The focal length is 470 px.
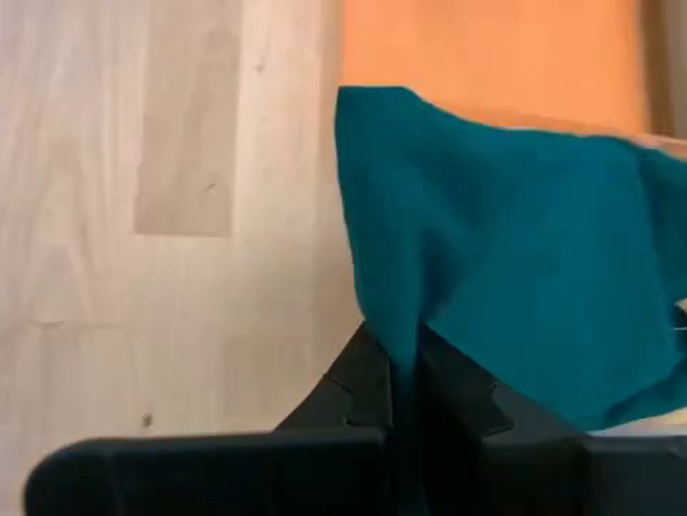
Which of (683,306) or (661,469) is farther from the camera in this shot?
(683,306)

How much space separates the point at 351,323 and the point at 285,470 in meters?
0.227

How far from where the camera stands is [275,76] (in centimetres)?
26.9

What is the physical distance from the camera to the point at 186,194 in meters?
0.246

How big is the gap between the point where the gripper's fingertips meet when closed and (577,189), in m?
0.109

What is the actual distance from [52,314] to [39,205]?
0.173 ft

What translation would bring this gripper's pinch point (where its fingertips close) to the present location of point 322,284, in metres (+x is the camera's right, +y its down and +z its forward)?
(-0.025, -0.005, 0.151)

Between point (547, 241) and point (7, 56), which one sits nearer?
point (547, 241)

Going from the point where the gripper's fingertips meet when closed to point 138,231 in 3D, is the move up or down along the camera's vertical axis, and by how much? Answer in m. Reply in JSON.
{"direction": "up", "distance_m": 0.033}

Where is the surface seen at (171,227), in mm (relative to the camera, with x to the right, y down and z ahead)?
(-89, -16, 242)

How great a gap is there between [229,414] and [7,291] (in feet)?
0.388

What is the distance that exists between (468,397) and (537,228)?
0.349 feet

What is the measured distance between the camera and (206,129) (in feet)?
0.833

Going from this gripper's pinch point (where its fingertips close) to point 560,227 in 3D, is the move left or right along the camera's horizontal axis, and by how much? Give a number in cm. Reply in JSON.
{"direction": "right", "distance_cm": 6.5}

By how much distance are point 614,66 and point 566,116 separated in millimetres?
68

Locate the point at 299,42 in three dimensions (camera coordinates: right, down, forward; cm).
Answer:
(-2.6, -12.8, 27.7)

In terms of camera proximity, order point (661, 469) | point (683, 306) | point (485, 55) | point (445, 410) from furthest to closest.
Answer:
1. point (485, 55)
2. point (683, 306)
3. point (445, 410)
4. point (661, 469)

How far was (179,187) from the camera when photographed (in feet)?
0.807

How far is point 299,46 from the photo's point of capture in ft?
0.907

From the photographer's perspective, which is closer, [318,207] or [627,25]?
[318,207]

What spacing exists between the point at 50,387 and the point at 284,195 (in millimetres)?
146

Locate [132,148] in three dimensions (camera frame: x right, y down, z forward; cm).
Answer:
(-10.9, -5.6, 24.2)

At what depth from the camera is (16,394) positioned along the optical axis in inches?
8.40

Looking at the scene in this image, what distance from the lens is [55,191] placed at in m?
0.229

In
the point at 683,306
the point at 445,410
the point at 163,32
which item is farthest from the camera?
the point at 163,32

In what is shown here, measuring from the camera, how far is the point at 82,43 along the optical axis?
24.2cm

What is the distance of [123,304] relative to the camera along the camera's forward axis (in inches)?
9.08
